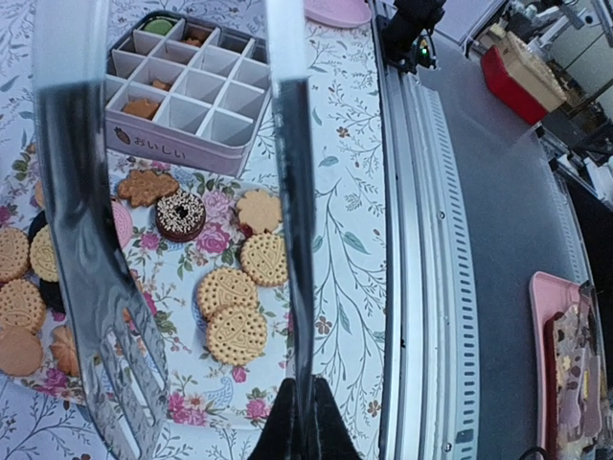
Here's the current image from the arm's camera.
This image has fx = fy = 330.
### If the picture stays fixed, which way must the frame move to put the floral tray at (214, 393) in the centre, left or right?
Left.

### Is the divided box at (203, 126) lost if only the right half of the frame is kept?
Yes.

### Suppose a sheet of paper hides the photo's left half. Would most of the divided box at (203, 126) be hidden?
Yes.

